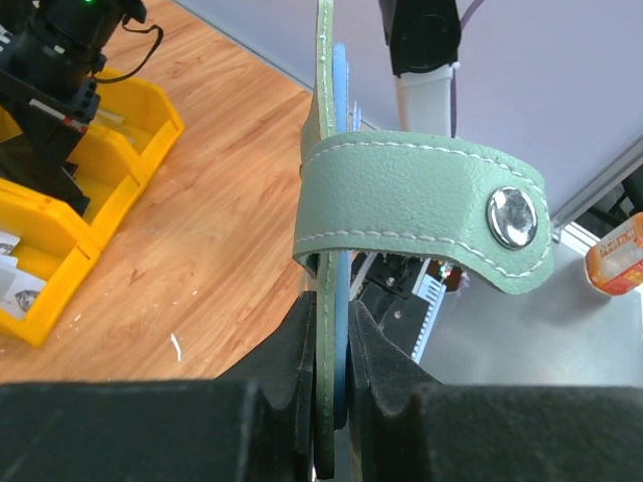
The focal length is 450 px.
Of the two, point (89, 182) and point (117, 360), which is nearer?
point (117, 360)

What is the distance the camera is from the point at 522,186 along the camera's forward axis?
0.077m

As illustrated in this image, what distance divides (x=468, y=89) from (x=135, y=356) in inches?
27.53

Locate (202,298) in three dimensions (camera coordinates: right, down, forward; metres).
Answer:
(-0.142, 0.069, 0.544)

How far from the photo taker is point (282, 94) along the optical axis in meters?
0.835

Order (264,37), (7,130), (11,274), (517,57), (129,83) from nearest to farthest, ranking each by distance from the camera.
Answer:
(11,274)
(7,130)
(129,83)
(517,57)
(264,37)

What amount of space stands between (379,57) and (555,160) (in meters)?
0.382

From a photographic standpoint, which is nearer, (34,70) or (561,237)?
(34,70)

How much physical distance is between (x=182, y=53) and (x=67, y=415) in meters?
0.872

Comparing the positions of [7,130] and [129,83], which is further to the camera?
[129,83]

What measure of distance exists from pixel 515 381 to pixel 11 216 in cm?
65.4

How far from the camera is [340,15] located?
2.757 feet

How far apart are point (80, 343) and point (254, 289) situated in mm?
200

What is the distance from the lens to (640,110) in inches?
27.54

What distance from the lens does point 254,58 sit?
870 mm

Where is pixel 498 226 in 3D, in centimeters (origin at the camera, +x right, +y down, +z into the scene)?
(3.0, -0.2, 7.5)

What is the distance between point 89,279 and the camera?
51.1 cm

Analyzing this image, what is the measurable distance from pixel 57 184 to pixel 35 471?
0.555m

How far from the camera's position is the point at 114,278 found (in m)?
0.522

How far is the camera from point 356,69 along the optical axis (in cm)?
89.2

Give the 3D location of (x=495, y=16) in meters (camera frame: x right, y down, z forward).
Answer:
(0.283, -0.365, 0.720)

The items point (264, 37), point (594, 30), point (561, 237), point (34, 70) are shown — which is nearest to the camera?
point (34, 70)

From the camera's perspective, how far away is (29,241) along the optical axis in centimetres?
49.5
